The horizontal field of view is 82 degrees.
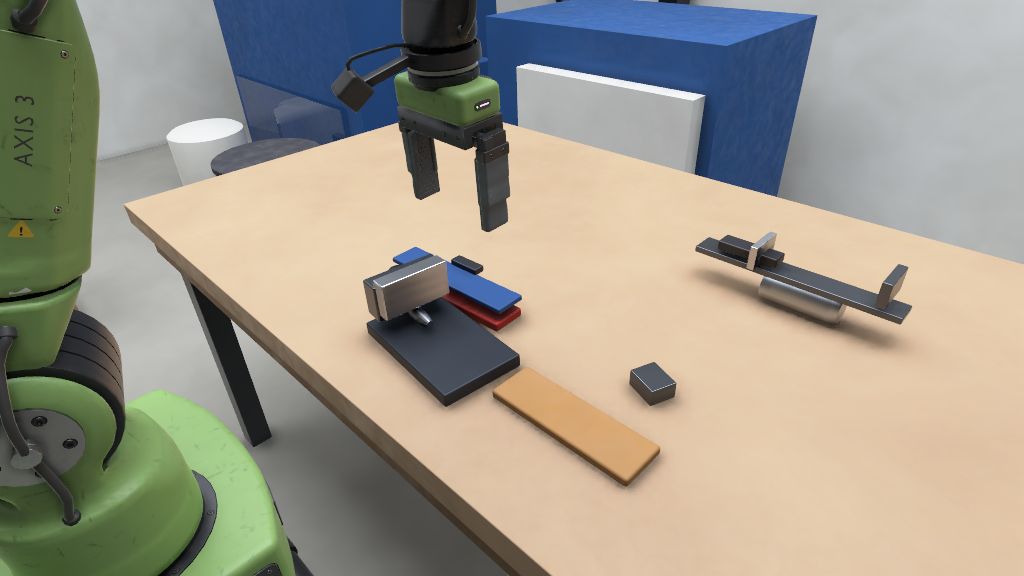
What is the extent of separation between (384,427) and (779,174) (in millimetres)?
2347

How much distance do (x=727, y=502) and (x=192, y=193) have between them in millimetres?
1355

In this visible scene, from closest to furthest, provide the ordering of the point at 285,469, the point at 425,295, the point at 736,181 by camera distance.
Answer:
the point at 425,295 → the point at 285,469 → the point at 736,181

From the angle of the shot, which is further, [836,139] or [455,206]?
[836,139]

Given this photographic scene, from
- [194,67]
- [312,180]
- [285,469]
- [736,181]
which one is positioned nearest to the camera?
[312,180]

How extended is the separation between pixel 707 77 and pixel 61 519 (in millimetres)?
1983

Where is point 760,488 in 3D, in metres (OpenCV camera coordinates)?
(0.278, 0.224, 0.666)

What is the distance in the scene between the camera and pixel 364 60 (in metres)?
2.683

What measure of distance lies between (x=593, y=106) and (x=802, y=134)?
1185mm

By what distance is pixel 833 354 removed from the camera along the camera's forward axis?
85.5 centimetres

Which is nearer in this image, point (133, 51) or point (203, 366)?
point (203, 366)

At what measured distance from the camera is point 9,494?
15.20 inches

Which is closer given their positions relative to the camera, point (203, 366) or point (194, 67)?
point (203, 366)

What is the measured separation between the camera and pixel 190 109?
13.926ft

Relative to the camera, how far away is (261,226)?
1.269 metres

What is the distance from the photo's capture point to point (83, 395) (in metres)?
0.386

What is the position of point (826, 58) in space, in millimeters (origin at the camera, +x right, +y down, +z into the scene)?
(1356, -990, 2567)

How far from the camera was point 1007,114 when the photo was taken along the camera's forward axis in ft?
7.275

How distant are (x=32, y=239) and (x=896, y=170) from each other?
9.738ft

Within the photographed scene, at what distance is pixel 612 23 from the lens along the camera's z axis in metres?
2.252

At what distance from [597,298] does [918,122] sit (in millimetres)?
2193

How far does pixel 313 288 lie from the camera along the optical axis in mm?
1053

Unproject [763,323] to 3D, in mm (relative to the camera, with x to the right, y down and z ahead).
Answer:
(390, 55, 923)
